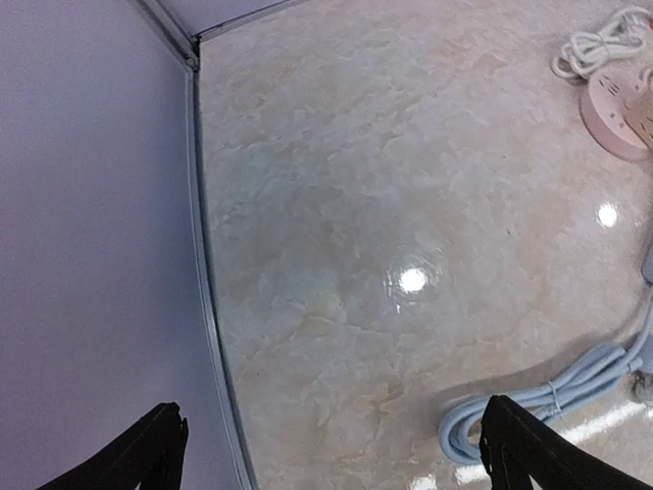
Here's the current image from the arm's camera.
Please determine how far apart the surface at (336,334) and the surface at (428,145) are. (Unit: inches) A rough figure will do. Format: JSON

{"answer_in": 8}

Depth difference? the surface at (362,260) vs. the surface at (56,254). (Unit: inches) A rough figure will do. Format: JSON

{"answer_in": 4}

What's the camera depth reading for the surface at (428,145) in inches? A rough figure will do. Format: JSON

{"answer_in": 13}

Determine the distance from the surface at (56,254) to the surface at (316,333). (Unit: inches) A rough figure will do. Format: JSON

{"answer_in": 9}

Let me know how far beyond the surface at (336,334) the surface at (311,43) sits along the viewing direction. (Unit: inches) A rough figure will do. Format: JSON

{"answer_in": 3}

